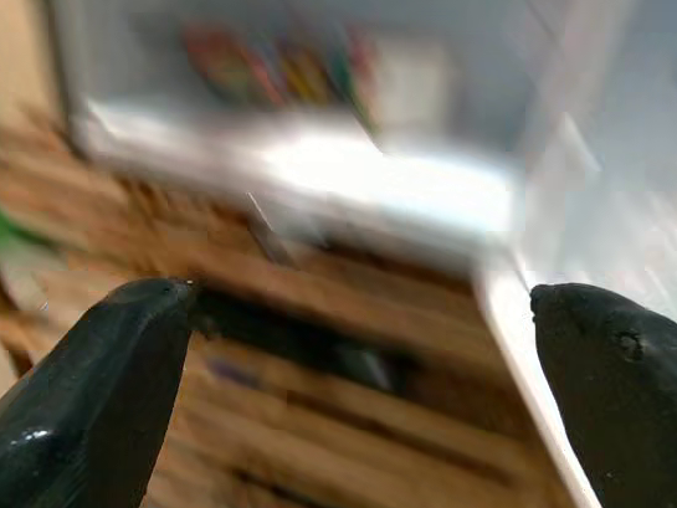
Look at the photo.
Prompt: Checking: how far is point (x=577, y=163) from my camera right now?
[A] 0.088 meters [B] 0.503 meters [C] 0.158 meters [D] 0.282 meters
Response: [D]

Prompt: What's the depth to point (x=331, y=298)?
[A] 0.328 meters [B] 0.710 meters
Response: [A]

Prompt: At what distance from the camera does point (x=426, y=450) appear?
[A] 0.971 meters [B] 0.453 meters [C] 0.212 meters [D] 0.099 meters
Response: [B]

